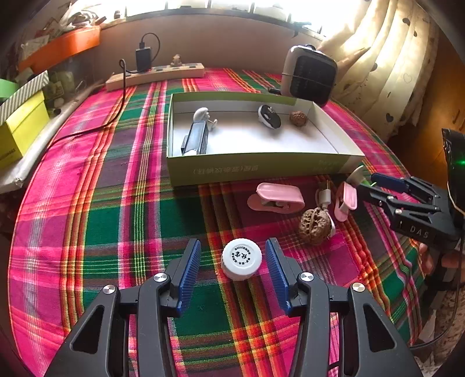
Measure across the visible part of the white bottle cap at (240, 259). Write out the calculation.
Actual size ≈ 2.7 cm
Edge pixels: (221, 257), (261, 262)
Size in the image = √((261 - 221)² + (262 - 257)²) = 40 px
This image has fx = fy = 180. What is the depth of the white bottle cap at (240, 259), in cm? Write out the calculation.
Depth = focal length × actual size / size in the image = 180 × 2.7 / 40 = 12.2 cm
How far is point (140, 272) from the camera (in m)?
0.113
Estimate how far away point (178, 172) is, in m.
0.146
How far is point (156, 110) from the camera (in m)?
0.245
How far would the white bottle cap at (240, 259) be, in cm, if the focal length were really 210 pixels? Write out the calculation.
Depth = focal length × actual size / size in the image = 210 × 2.7 / 40 = 14.2 cm
